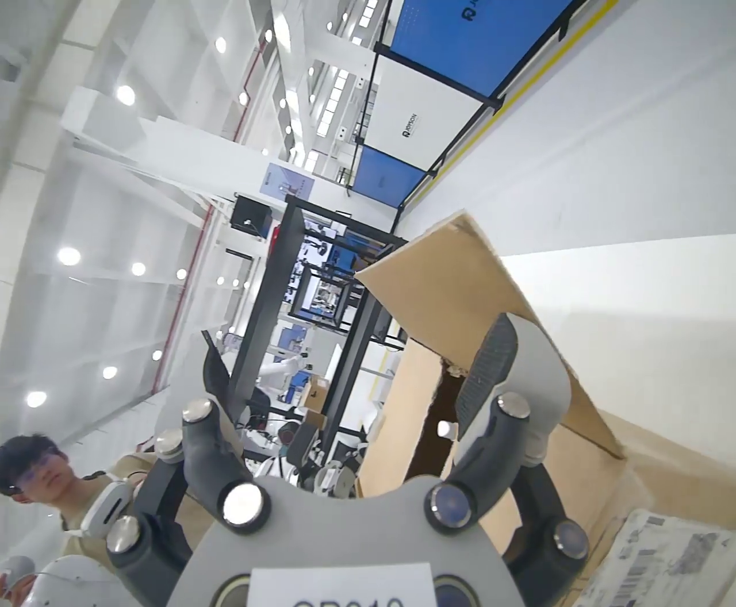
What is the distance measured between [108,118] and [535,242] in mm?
3863

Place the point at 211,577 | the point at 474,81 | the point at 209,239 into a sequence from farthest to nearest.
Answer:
the point at 209,239
the point at 474,81
the point at 211,577

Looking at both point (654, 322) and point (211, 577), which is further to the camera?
point (654, 322)

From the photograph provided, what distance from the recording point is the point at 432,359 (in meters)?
0.307

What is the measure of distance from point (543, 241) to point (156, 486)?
1532 millimetres

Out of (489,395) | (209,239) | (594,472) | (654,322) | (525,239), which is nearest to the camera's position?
(489,395)

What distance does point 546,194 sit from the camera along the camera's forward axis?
4.398 feet

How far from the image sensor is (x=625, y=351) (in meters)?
0.259

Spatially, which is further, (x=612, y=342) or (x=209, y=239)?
(x=209, y=239)

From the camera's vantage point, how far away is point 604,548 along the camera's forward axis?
105mm

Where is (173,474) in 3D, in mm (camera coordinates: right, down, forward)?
(-49, 48, 74)

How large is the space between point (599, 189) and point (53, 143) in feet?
14.805

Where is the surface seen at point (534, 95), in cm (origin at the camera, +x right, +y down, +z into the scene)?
(122.0, -138.8, 178.4)

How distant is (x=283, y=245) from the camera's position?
0.800 m

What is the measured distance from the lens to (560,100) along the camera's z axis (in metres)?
1.476

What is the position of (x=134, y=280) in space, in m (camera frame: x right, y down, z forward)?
(-3.419, -0.282, 4.240)

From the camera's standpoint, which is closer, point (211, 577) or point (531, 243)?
point (211, 577)

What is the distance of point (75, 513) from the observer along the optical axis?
698 mm

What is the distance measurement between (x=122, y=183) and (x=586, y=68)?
4824 mm

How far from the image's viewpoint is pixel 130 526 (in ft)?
0.194

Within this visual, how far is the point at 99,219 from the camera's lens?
3.495 metres

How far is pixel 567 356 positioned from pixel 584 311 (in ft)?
0.192

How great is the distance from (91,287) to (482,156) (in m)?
4.945
